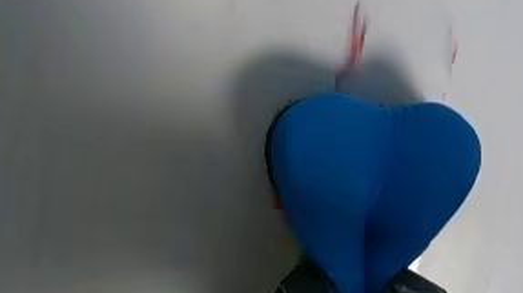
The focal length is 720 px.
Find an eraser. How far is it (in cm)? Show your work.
Position in the image: (376, 173)
Endpoints: (266, 148), (423, 248)
Size in pixels = √((423 - 266)² + (248 - 148)²) = 186 px
Physical size ≈ 3.1 cm
Depth = focal length · physical size / size in pixels = 720 · 3.1 / 186 = 12.0 cm
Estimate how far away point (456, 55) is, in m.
0.129
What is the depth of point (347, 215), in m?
0.117
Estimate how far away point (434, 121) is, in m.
0.120
